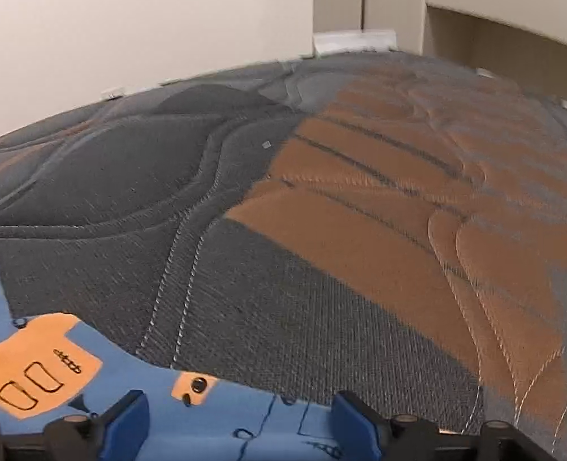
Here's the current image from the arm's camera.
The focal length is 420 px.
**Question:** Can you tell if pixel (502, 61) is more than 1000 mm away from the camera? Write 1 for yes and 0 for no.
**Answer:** 1

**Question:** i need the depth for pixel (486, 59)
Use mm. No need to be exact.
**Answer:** 1536 mm

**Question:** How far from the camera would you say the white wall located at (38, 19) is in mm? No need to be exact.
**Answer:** 982 mm

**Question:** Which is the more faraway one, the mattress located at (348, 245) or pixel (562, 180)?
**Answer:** Pixel (562, 180)

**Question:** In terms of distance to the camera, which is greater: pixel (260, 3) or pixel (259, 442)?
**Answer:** Pixel (260, 3)

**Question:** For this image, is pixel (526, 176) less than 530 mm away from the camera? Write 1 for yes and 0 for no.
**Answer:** 1

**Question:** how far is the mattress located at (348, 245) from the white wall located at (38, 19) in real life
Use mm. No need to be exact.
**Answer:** 1236 mm

